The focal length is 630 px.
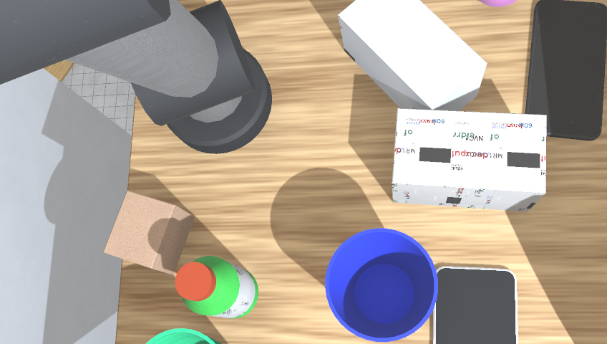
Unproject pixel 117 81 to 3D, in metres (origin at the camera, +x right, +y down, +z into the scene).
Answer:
(-0.498, -0.242, 1.683)

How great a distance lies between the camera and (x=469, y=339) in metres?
0.568

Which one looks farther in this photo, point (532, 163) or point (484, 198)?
point (484, 198)

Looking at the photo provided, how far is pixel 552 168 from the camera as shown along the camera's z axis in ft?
1.983

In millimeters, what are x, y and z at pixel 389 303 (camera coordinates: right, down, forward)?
(80, 123, 591)

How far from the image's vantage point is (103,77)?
1.693 meters

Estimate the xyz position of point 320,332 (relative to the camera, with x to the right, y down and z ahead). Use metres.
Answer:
(0.016, 0.152, 0.597)

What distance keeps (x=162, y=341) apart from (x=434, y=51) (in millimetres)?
346

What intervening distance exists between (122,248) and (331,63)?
0.928ft

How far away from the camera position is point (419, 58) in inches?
22.37

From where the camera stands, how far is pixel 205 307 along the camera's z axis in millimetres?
518

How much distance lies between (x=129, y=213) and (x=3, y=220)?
420 millimetres

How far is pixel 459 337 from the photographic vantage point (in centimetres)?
57.0

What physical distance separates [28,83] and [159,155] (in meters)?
0.438

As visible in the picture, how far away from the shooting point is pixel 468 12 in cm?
65.9

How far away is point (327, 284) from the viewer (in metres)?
0.501

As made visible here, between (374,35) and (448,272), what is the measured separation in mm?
230

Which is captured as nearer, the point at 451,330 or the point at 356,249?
the point at 356,249

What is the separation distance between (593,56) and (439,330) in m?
0.307

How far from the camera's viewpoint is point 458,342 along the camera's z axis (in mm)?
569
